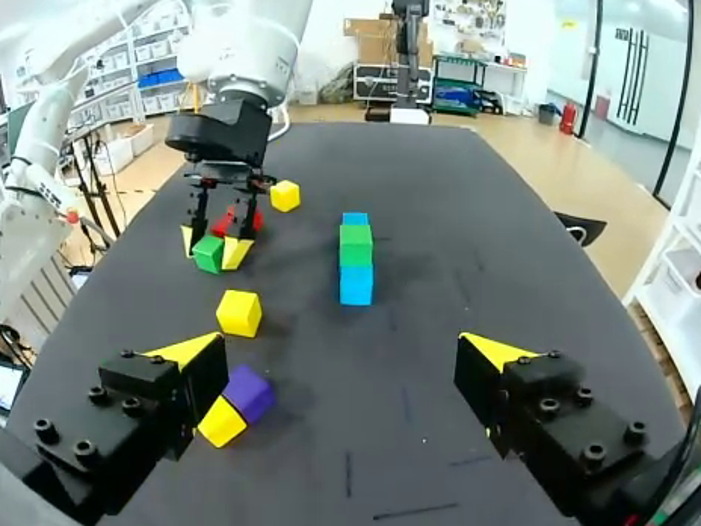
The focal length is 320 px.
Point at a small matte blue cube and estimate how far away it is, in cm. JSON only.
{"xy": [354, 278], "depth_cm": 29.5}
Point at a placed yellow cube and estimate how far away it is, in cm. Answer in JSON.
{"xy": [219, 425], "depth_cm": 17.1}
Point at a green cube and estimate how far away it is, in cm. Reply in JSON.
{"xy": [207, 251], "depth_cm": 32.2}
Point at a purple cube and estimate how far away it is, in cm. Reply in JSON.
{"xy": [247, 392], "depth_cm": 19.3}
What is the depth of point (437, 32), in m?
3.783
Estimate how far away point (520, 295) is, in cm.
31.1
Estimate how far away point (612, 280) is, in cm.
135.4
